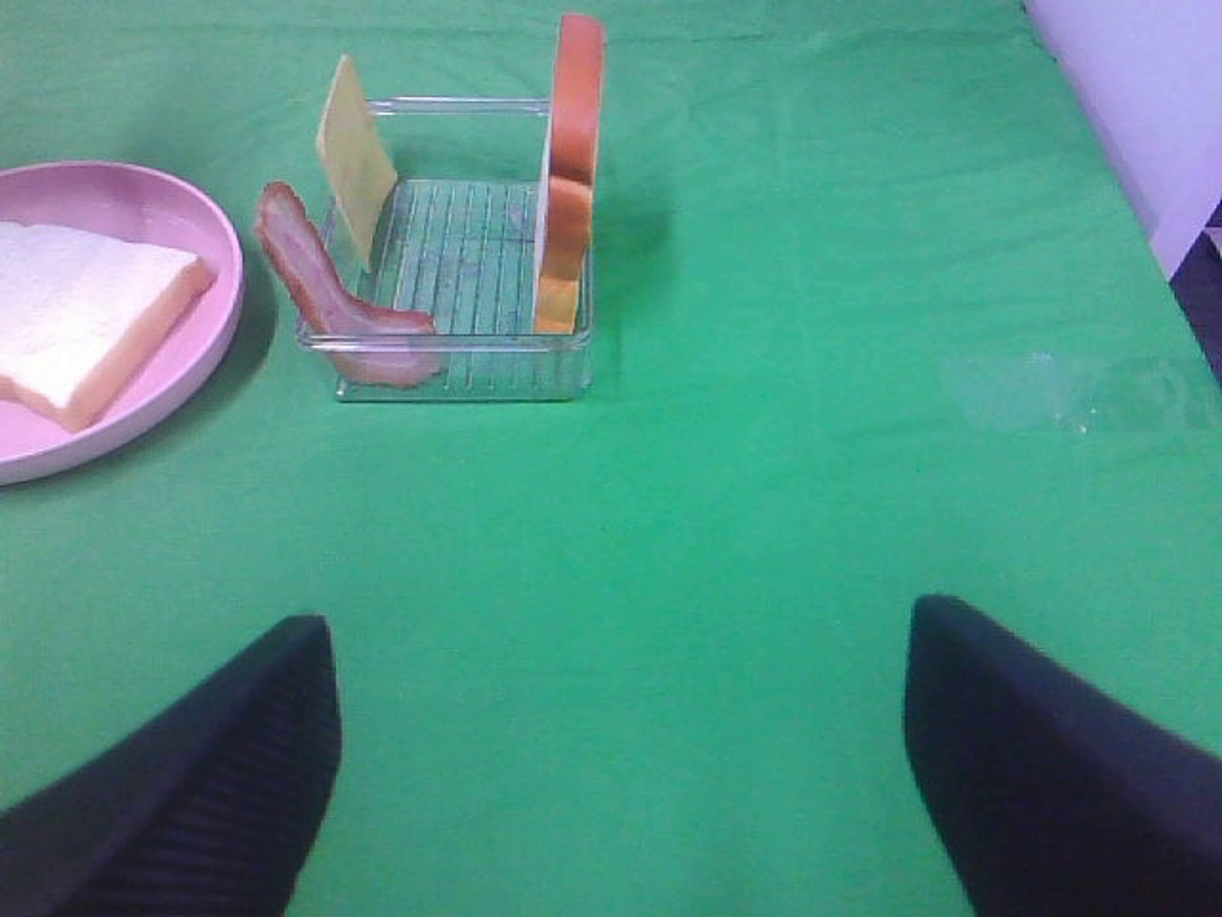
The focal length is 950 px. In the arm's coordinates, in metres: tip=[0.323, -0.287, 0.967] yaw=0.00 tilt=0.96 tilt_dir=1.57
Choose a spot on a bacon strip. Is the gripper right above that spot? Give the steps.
Bacon strip: at (291, 239)
Spot straight below the gripper: below the picture
Offset right in the picture ≈ -0.132 m
Offset up in the picture ≈ 0.264 m
Picture right, in the arm's axes = (cos(yaw), sin(yaw)) = (cos(0.00), sin(0.00)) = (1.000, 0.000)
Picture up, in the arm's axes = (-sin(yaw), cos(yaw)) = (0.000, 1.000)
Move = offset right × picture right + offset up × picture up = -0.132 × (1.000, 0.000) + 0.264 × (0.000, 1.000) = (-0.132, 0.264) m
New position = tip + move = (0.323, -0.287) + (-0.132, 0.264) = (0.191, -0.023) m
Distance to move = √((-0.132)² + 0.264²) = 0.295 m
Lined up (within 0.02 m)? 0.295 ≥ 0.02, so no
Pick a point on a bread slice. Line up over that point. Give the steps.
Bread slice: at (90, 300)
Spot straight below the gripper: below the picture
Offset right in the picture ≈ -0.239 m
Offset up in the picture ≈ 0.269 m
Picture right, in the arm's axes = (cos(yaw), sin(yaw)) = (cos(0.00), sin(0.00)) = (1.000, 0.000)
Picture up, in the arm's axes = (-sin(yaw), cos(yaw)) = (0.000, 1.000)
Move = offset right × picture right + offset up × picture up = -0.239 × (1.000, 0.000) + 0.269 × (0.000, 1.000) = (-0.239, 0.269) m
New position = tip + move = (0.323, -0.287) + (-0.239, 0.269) = (0.084, -0.018) m
Distance to move = √((-0.239)² + 0.269²) = 0.360 m
Lined up before the move (within 0.02 m)? 0.360 ≥ 0.02, so no
